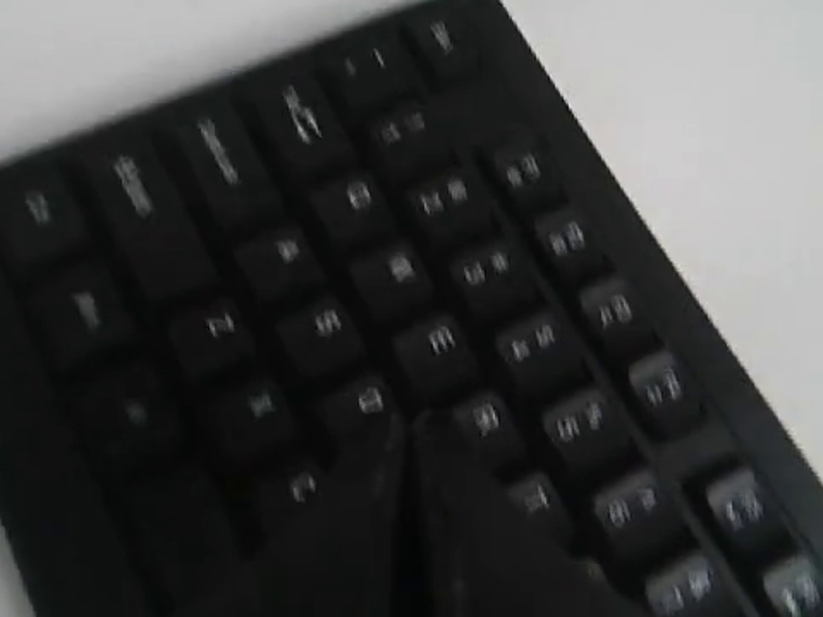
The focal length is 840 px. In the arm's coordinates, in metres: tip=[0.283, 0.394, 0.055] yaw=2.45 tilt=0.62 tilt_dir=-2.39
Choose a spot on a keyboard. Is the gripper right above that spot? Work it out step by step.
Keyboard: at (375, 222)
Spot straight below the gripper: (376, 514)
Offset right in the picture ≈ -0.001 m
Offset up in the picture ≈ 0.060 m
Picture right, in the arm's axes = (cos(yaw), sin(yaw)) = (cos(2.45), sin(2.45)) = (-0.770, 0.638)
Picture up, in the arm's axes = (-sin(yaw), cos(yaw)) = (-0.638, -0.770)
Move = offset right · picture right + offset up · picture up = -0.001 · (-0.770, 0.638) + 0.060 · (-0.638, -0.770) = (-0.038, -0.047) m
Target = tip + move = (0.283, 0.394) + (-0.038, -0.047) = (0.245, 0.347) m
Distance to move = √((-0.038)² + (-0.047)²) = 0.060 m
Lined up (within 0.02 m)? 0.060 ≥ 0.02, so no
